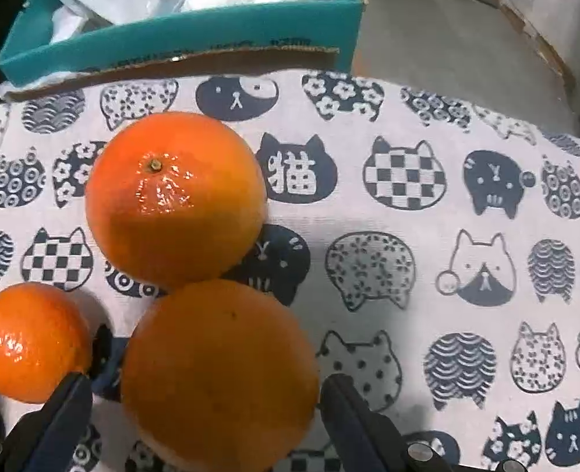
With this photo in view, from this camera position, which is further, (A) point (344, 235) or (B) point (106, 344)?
(A) point (344, 235)

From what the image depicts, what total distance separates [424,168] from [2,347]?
0.192 m

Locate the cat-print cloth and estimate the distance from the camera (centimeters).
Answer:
(455, 271), 15.8 centimeters

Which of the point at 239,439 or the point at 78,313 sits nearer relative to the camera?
the point at 239,439

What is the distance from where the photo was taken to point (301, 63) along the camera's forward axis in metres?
0.321

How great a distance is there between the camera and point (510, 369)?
0.143 meters

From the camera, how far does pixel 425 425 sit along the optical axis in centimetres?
13.2

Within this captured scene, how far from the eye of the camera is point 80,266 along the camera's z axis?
0.471 ft

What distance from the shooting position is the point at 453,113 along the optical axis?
0.560 ft

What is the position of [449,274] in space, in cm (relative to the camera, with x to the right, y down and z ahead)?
(7.6, 1.5, 15.8)

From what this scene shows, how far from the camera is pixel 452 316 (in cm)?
15.1

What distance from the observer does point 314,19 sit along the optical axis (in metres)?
0.281

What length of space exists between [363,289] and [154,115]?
0.109 meters

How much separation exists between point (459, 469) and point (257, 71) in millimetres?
337

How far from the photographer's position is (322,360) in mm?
141

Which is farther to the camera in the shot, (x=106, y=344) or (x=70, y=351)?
(x=106, y=344)

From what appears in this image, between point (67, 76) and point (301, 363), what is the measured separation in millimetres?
324

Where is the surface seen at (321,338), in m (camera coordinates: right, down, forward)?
(0.014, 0.042, 0.144)
